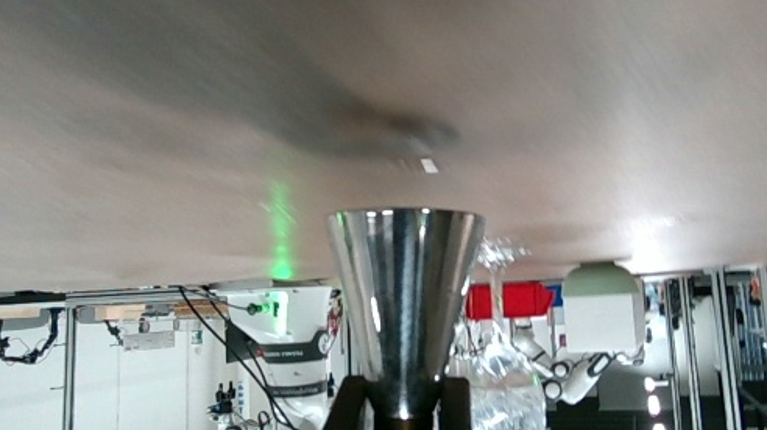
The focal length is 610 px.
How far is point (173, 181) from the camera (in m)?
0.188
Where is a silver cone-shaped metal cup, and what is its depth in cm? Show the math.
Pixel: (407, 257)
Opposite edges: (406, 209), (406, 418)
Size in pixels = 418 - 209 = 209 px
Actual size ≈ 4.7 cm
Distance from the camera = focal length · actual size / size in pixels = 610 · 4.7 / 209 = 13.7 cm
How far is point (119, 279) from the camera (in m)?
0.694
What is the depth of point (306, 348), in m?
1.121
